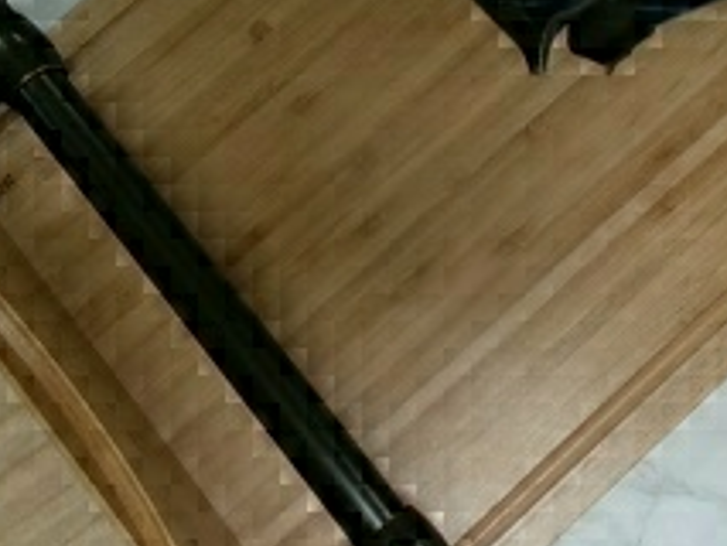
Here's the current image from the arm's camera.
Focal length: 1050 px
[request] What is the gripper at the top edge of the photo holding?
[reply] Nothing visible
[request] Can you tell if the dark round metal bar handle at x=189, y=302 is closer to the camera than the spot at x=445, y=182?
[reply] Yes.
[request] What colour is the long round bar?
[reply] Black
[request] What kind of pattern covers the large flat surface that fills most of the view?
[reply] Striped wood grain
